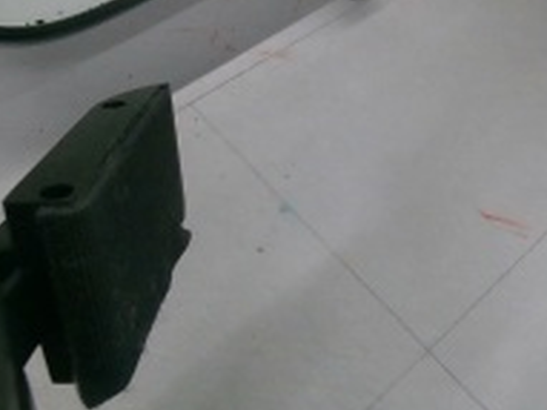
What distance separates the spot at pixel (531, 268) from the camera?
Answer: The camera is 0.153 metres from the spot at pixel (531, 268).
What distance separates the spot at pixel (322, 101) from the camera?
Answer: The camera is 0.179 metres from the spot at pixel (322, 101).
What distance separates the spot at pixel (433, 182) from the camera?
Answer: The camera is 0.166 metres from the spot at pixel (433, 182).
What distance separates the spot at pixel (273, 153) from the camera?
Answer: The camera is 0.170 metres from the spot at pixel (273, 153).
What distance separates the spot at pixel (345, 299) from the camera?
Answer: The camera is 0.149 metres from the spot at pixel (345, 299).
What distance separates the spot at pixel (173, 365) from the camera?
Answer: The camera is 0.142 metres from the spot at pixel (173, 365).
